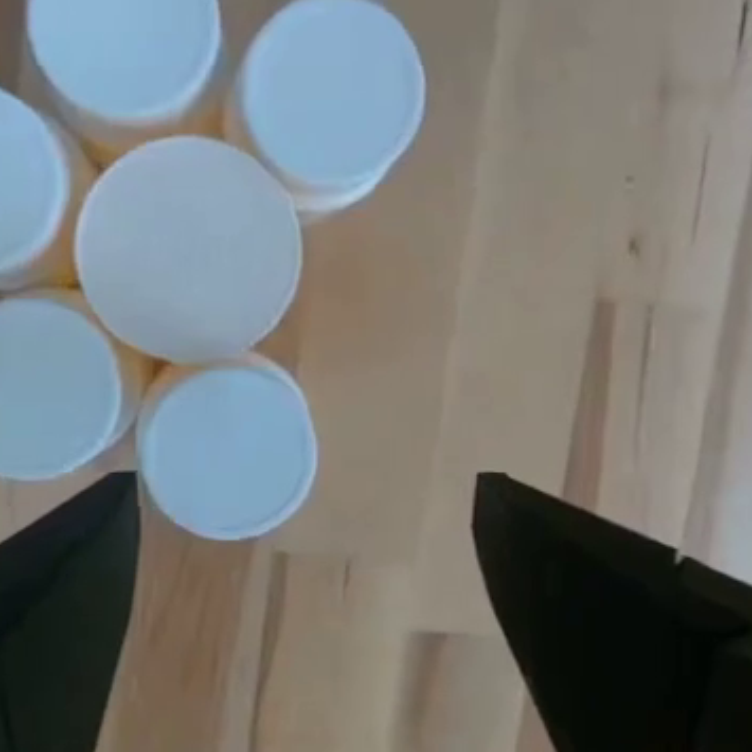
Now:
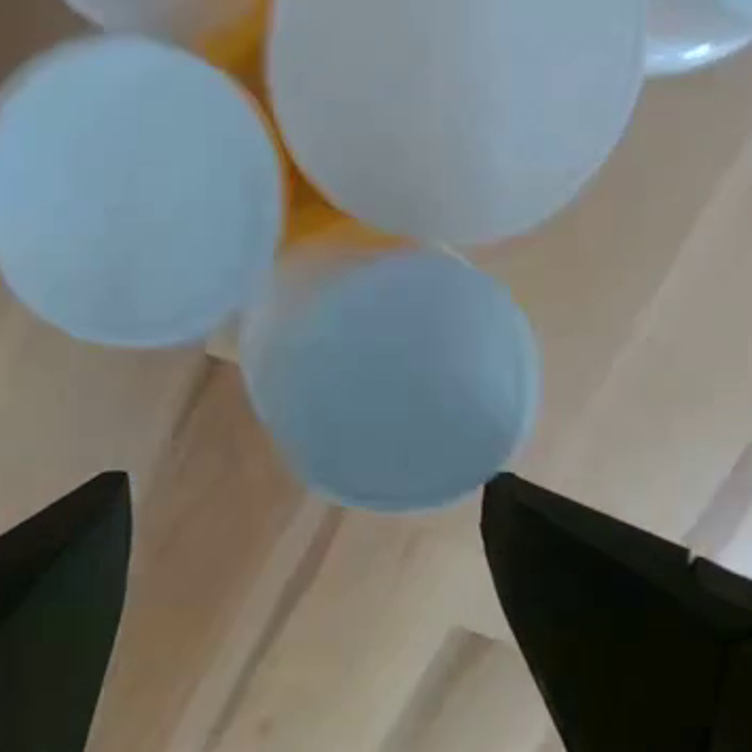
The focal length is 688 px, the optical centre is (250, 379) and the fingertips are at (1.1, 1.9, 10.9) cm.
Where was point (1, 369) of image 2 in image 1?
out of view
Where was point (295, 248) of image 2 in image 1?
[149, 390]
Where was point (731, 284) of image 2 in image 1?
[506, 304]
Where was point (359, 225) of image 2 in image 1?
[175, 364]
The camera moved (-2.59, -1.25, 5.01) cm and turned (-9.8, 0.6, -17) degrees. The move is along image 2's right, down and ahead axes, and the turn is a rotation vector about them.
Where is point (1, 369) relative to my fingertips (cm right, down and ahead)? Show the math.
In image 1: out of view, so can't triangulate
Depth by eye ≈ 15.6 cm
Right of the camera = (x - centre x) · depth / focal length = (1 - 250) · 15.6 / 688 = -5.6 cm
Down from the camera = (y - centre y) · depth / focal length = (369 - 379) · 15.6 / 688 = -0.2 cm
From the fingertips = (right, down, depth) - fingertips = (-5.6, -0.2, 15.6) - (1.1, 1.9, 10.9) = (-6.7, -2.1, 4.7) cm
Is that point where the fingertips would close? no
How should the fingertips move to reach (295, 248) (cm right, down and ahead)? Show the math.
In image 1: (149, 390)
Lens distortion: small
Without the rotation = (149, 390) rotated by (9.8, -0.6, 17) degrees = (159, 241)
Disparity in x = 159 - 295 = -136 px
Pixels from centre = 159 - 250 = -91 px
Depth = (focal length · move right - pixels from centre · move ahead) / disparity = (688 · (-2.59) - (-91) · 5.01) / (-136) = (-1781.92 - (-455.91)) / (-136) = -1326.01 / (-136) = 9.8 cm
Right of the camera = (x - centre x) · depth / focal length = (295 - 250) · 9.8 / 688 = 0.6 cm
Down from the camera = (y - centre y) · depth / focal length = (248 - 379) · 9.8 / 688 = -1.9 cm
From the fingertips = (right, down, depth) - fingertips = (0.6, -1.9, 9.8) - (1.1, 1.9, 10.9) = (-0.5, -3.8, -1.1) cm
Is that point where the fingertips would close? no
